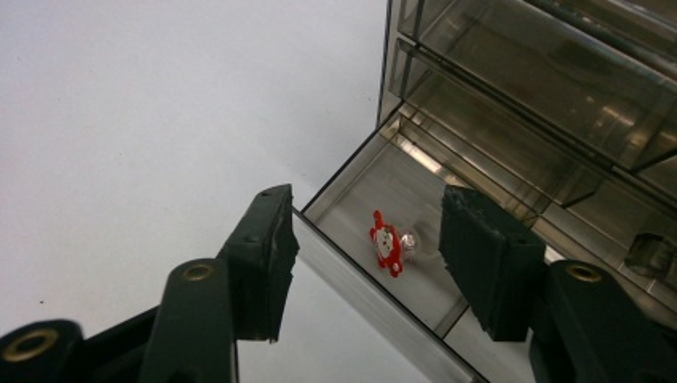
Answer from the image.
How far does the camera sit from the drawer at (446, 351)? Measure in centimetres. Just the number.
14.5
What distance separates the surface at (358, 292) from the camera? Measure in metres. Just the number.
0.156
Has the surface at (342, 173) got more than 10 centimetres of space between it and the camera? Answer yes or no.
yes
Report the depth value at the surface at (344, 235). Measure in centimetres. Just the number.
16.3
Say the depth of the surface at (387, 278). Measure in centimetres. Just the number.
15.6
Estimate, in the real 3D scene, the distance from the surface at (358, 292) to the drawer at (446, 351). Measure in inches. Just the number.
1.7
